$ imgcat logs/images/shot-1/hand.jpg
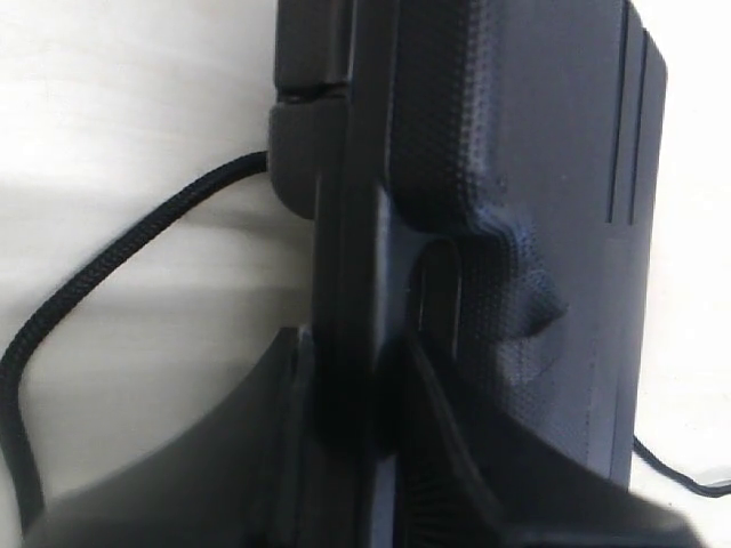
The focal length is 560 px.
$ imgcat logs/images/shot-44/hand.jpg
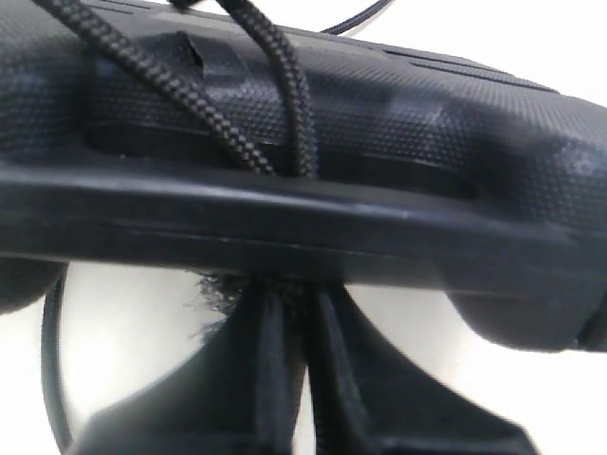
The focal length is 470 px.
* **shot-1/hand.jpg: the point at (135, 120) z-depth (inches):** 7.8
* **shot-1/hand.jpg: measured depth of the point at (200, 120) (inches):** 8.3
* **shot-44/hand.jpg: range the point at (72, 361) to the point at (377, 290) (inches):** 6.7
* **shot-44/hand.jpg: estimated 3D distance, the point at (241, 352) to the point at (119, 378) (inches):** 7.7
